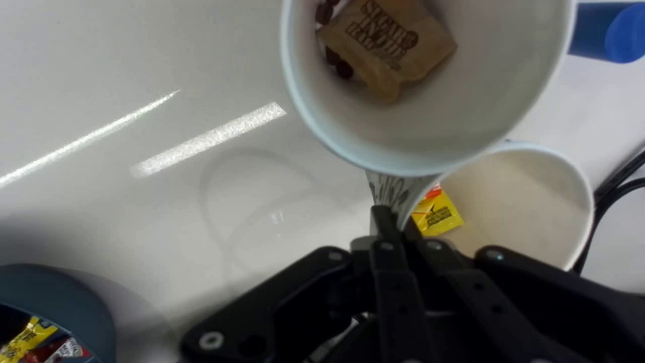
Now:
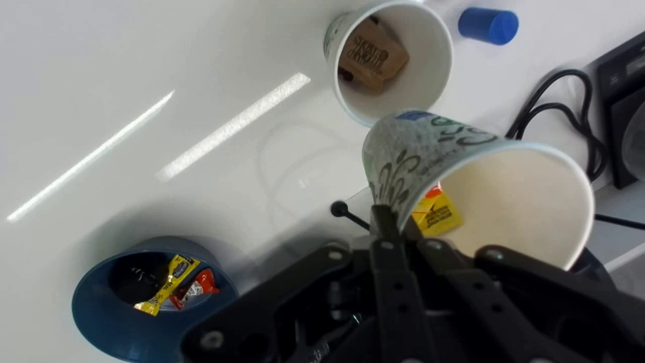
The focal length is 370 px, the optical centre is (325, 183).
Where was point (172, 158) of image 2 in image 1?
[56, 151]
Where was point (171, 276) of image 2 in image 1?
[35, 325]
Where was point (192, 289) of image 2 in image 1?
[66, 348]
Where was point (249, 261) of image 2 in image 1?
[161, 321]
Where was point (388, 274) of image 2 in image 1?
on the gripper
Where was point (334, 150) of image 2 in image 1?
[310, 187]
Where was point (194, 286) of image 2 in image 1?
[70, 344]
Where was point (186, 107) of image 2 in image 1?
[83, 76]
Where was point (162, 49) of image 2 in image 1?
out of view
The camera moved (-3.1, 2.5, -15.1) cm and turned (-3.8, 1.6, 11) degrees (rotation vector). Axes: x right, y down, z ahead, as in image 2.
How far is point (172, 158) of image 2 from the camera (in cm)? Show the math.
Same point in image 1: (56, 151)
Lens distortion: small
Without the rotation = (56, 151) rotated by (3.8, -1.6, -11) degrees = (35, 180)
Disparity in x = 35 − 172 = -137 px
Pixels from centre = 35 − 325 = -290 px
Depth = (focal length × move right − pixels from centre × move ahead) / disparity = (370 × (-3.1) − (-290) × (-15.1)) / (-137) = (-1147 − 4379) / (-137) = -5526 / (-137) = 40.3 cm
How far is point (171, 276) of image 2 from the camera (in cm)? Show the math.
Same point in image 1: (35, 325)
Lens distortion: small
Without the rotation = (35, 325) rotated by (3.8, -1.6, -11) degrees = (57, 353)
Disparity in x = 57 − 171 = -114 px
Pixels from centre = 57 − 325 = -268 px
Depth = (focal length × move right − pixels from centre × move ahead) / disparity = (370 × (-3.1) − (-268) × (-15.1)) / (-114) = (-1147 − 4046.8) / (-114) = -5193.8 / (-114) = 45.6 cm
